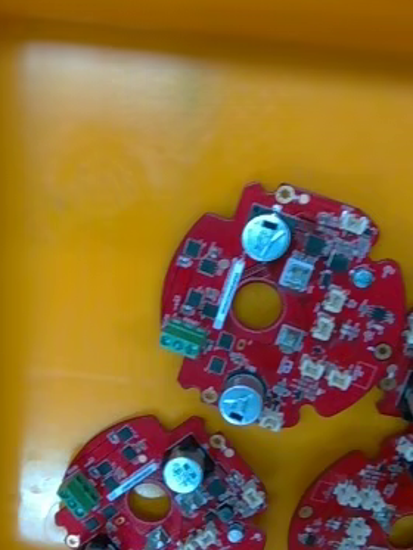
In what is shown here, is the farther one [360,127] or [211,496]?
[211,496]

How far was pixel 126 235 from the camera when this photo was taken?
22.8cm

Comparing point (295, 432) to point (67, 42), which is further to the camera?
point (295, 432)

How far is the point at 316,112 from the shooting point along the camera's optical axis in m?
0.22

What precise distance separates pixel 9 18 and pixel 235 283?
0.12m

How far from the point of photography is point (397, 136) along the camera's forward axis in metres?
0.22

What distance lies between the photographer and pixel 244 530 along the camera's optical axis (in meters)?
0.24

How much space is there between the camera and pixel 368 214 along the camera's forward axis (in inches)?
8.85

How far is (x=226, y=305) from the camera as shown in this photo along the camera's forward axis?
0.23 m

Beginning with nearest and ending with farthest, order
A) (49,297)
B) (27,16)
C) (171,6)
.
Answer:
(171,6) → (27,16) → (49,297)

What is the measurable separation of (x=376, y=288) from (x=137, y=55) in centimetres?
12.0

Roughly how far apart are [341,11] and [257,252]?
0.08 m

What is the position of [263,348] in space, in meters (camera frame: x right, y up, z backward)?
(0.022, -0.029, -0.229)

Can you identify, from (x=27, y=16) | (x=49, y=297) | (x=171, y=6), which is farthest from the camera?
(x=49, y=297)

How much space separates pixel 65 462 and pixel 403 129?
19.3 centimetres

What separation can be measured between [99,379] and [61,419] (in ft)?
0.09

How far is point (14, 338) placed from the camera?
23.8 cm

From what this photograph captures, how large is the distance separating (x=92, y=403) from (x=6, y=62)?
13.7 cm

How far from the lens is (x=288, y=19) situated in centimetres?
18.4

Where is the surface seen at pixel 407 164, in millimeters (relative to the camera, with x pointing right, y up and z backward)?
(73, 39, -221)

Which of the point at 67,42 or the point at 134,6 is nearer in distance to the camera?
the point at 134,6

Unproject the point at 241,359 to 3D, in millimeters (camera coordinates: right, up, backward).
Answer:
(14, -34, -230)

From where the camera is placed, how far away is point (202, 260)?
226 millimetres
